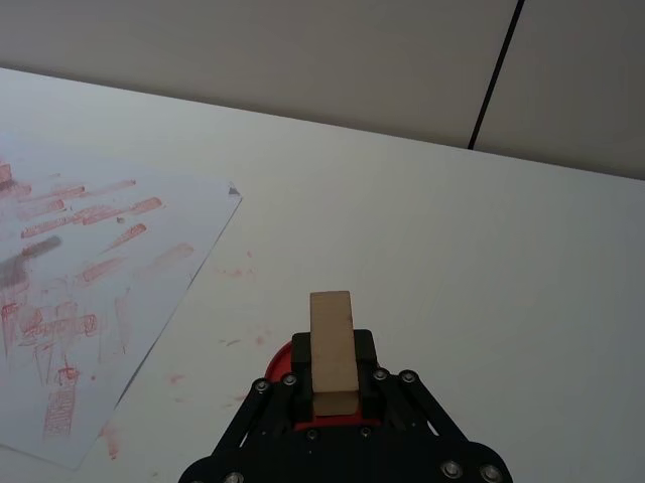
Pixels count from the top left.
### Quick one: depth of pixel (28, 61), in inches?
Around 16.5 in.

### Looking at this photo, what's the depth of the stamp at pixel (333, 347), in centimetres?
Around 15.5 cm.

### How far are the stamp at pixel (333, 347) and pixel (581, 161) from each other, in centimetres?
Around 31.3 cm.

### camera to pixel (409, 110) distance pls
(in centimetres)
Around 35.0 cm.

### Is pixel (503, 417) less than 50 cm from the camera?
Yes.

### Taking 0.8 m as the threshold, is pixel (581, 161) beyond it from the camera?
No.

